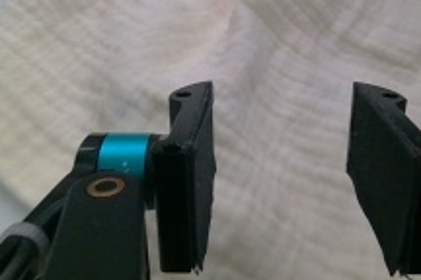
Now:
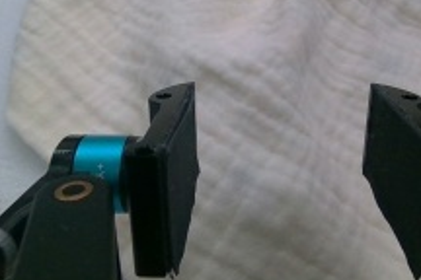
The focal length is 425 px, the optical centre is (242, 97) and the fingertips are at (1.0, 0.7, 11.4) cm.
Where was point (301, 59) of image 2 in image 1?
[246, 90]
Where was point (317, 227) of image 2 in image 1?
[256, 244]
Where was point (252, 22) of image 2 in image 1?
[205, 53]
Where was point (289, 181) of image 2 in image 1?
[232, 203]
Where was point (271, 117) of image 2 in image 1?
[217, 145]
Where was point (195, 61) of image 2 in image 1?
[148, 94]
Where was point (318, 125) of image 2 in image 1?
[262, 150]
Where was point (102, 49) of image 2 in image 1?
[63, 80]
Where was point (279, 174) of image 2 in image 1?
[223, 197]
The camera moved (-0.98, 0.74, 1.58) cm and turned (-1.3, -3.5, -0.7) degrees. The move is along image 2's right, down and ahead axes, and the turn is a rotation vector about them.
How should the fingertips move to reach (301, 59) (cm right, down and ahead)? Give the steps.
In image 1: (246, 90)
Lens distortion: small
With the camera's turn undone = (246, 90) rotated by (1.3, 3.5, 0.7) degrees = (272, 81)
Parallax in x = 272 - 301 = -29 px
Pixels from centre = 272 - 242 = 30 px
Depth = (focal length · move right - pixels from centre · move ahead) / parallax = (425 · (-0.98) - 30 · 1.58) / (-29) = (-416.5 - 47.4) / (-29) = -463.9 / (-29) = 16.0 cm
Right of the camera = (x - centre x) · depth / focal length = (301 - 242) · 16.0 / 425 = 2.2 cm
Down from the camera = (y - centre y) · depth / focal length = (59 - 97) · 16.0 / 425 = -1.4 cm
Offset = (right, down, depth) - fingertips = (2.2, -1.4, 16.0) - (1.0, 0.7, 11.4) = (1.2, -2.1, 4.6) cm
Between the fingers? no
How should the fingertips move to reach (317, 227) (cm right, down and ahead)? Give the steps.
In image 1: (256, 244)
Lens distortion: small
With the camera's turn undone = (256, 244) rotated by (1.3, 3.5, 0.7) degrees = (280, 234)
Parallax in x = 280 - 317 = -37 px
Pixels from centre = 280 - 242 = 38 px
Depth = (focal length · move right - pixels from centre · move ahead) / parallax = (425 · (-0.98) - 38 · 1.58) / (-37) = (-416.5 - 60.04) / (-37) = -476.54 / (-37) = 12.9 cm
Right of the camera = (x - centre x) · depth / focal length = (317 - 242) · 12.9 / 425 = 2.3 cm
Down from the camera = (y - centre y) · depth / focal length = (227 - 97) · 12.9 / 425 = 3.9 cm
Offset = (right, down, depth) - fingertips = (2.3, 3.9, 12.9) - (1.0, 0.7, 11.4) = (1.3, 3.2, 1.5) cm
Between the fingers? no
